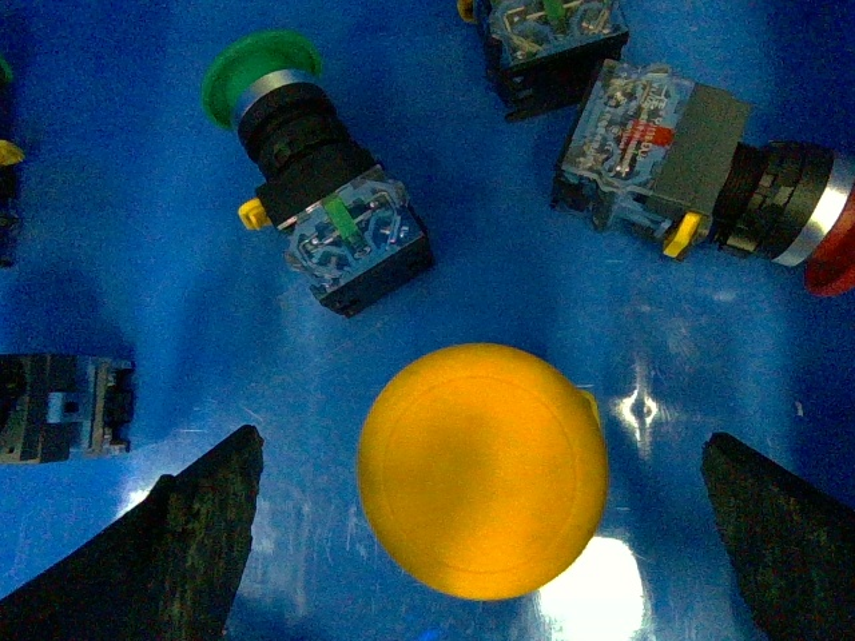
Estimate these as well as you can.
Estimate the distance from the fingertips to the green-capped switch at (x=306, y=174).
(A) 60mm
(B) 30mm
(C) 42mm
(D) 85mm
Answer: (D)
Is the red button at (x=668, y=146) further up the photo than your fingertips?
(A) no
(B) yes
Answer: (B)
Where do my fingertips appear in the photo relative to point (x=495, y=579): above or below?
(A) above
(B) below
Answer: (A)
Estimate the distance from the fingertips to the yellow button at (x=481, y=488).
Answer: 22mm
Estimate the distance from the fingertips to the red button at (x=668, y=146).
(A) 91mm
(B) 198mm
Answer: (A)
